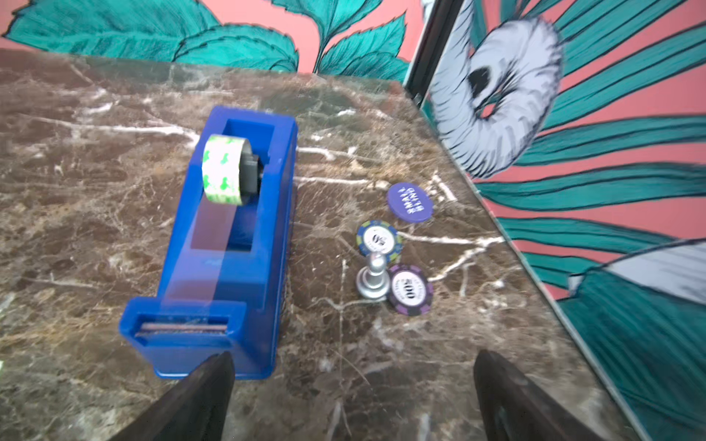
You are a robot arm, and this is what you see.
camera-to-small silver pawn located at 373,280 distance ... 17.6 centimeters
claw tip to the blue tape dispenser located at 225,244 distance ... 8.5 centimeters
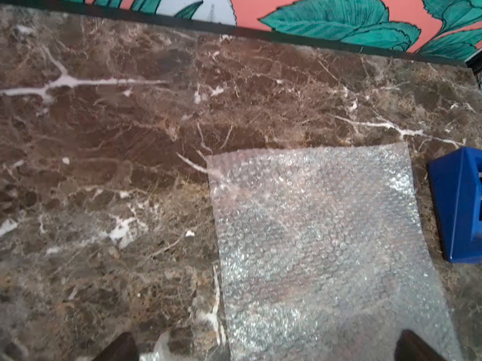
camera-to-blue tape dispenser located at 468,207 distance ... 38.4 centimeters
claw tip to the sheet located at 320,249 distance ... 25.3 centimeters
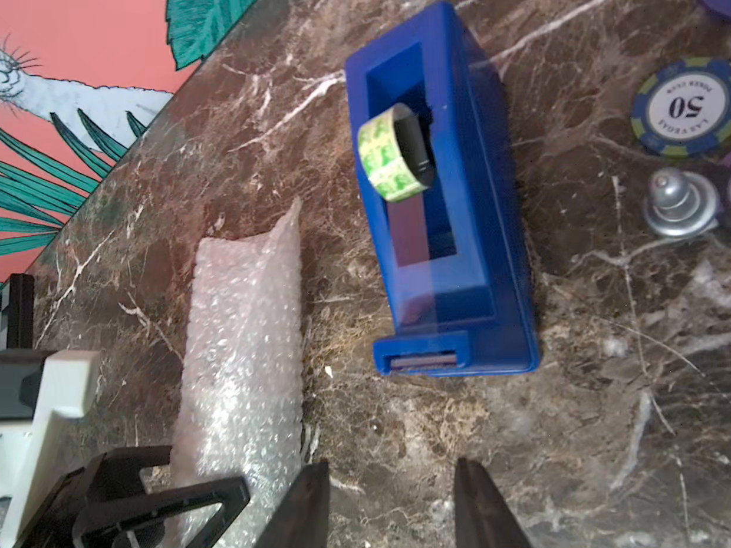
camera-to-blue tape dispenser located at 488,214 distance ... 16.9 centimeters
